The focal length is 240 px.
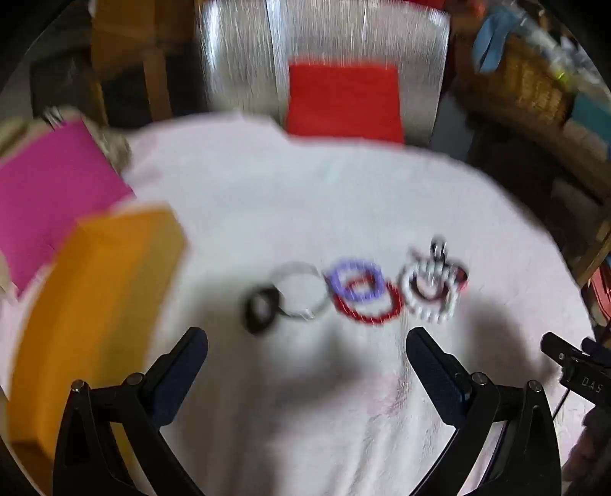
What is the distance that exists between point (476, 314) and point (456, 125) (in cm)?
97.8

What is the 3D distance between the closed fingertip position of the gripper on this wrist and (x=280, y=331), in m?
0.087

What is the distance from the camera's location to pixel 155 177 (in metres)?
0.490

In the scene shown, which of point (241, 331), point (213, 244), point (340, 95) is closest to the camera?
point (241, 331)

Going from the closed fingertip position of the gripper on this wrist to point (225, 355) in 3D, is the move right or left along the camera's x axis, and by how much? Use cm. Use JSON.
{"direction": "left", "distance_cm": 7.2}

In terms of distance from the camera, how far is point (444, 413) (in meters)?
0.060

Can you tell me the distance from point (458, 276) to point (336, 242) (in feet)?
0.520

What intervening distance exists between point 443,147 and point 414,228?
850mm

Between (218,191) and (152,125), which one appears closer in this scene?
(218,191)

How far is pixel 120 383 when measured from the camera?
12.2 centimetres

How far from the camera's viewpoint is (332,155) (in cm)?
52.2

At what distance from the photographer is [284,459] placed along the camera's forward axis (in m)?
0.129

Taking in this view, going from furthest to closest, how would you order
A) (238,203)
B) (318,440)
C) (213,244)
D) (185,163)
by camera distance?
1. (185,163)
2. (238,203)
3. (213,244)
4. (318,440)

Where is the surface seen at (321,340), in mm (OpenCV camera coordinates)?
(14, 70, 201)

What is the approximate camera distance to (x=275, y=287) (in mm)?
244

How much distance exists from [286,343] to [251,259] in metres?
0.118

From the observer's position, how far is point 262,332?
208mm

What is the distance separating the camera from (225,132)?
534mm

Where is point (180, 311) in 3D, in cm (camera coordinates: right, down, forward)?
(-13.5, 5.3, 22.5)

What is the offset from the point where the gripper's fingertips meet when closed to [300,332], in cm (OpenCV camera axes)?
(-0.4, 2.9, 7.8)

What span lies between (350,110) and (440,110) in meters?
0.447

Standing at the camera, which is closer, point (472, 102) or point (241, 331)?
point (241, 331)

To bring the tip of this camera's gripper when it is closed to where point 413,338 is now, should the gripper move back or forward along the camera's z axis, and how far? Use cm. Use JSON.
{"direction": "back", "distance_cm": 3.3}

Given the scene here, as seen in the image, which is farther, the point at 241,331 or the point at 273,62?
the point at 273,62

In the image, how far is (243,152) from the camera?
51.3 centimetres

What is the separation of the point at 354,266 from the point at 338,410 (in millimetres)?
155

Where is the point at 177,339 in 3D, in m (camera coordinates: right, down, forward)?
(-0.127, 0.077, 0.201)
